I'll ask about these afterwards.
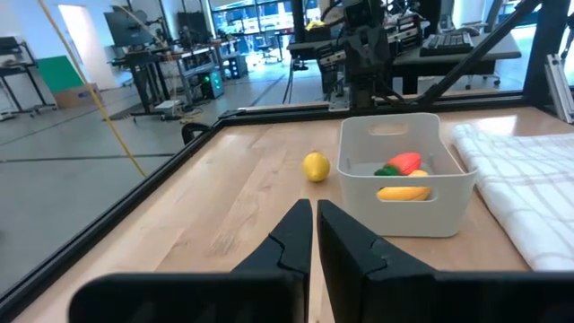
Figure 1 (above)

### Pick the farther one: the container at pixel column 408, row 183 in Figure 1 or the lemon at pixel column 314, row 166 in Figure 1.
lemon

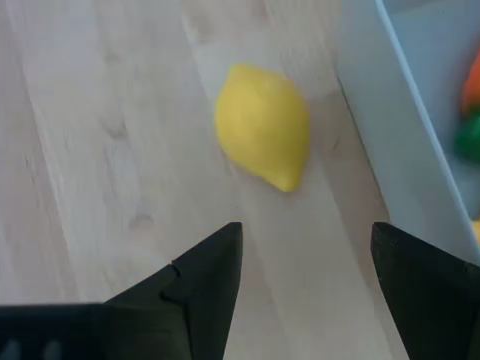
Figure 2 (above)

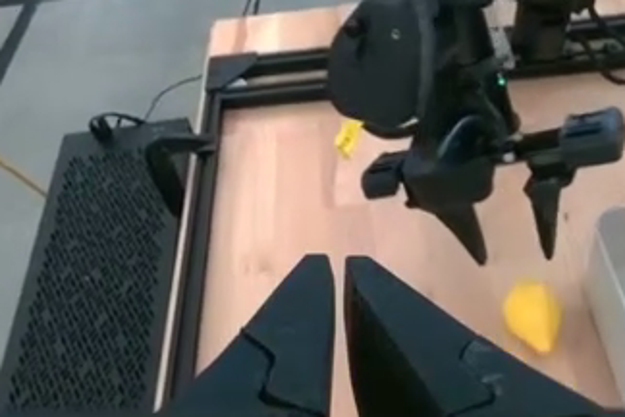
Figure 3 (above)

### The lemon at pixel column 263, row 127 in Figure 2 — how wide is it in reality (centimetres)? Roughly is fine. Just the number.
4

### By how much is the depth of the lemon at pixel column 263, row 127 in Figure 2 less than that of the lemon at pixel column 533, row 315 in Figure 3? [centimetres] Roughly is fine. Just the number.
34

